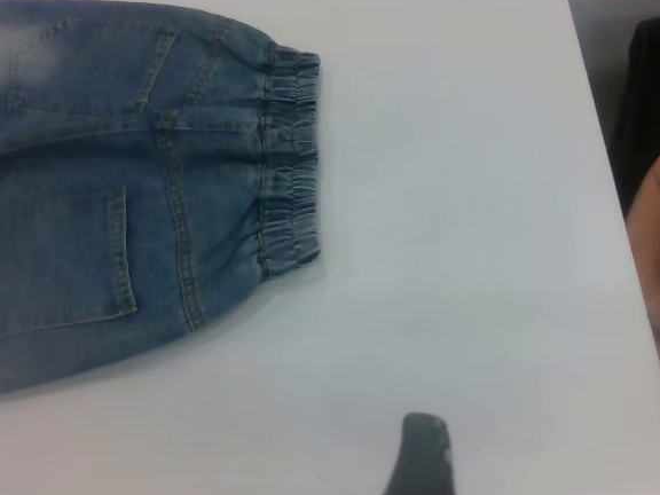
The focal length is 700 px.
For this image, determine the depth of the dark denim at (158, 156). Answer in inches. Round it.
21 inches
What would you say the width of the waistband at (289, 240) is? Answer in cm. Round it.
4 centimeters
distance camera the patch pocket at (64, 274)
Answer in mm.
477 millimeters
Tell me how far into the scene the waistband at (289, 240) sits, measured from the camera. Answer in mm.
488 millimeters
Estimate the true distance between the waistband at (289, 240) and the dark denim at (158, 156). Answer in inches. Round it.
5 inches
